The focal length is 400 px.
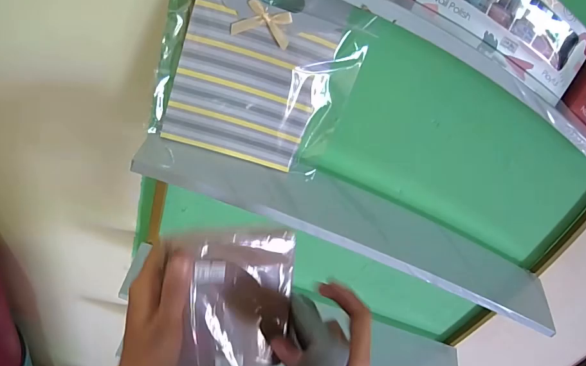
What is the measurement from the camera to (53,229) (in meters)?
0.616

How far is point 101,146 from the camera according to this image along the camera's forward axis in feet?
1.605

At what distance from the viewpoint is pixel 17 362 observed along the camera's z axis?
27.84 inches

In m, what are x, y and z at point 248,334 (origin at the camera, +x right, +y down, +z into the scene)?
(-0.032, 0.115, 0.286)

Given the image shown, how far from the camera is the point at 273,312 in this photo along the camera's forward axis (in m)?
0.290

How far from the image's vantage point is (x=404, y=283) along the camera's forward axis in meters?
0.630

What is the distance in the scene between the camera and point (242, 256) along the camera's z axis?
0.887 feet

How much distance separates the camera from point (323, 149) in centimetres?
45.3

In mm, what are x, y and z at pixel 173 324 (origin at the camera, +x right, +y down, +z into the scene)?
(-78, 94, 243)

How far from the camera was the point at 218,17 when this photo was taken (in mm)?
358

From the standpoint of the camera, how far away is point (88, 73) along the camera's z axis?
432 millimetres
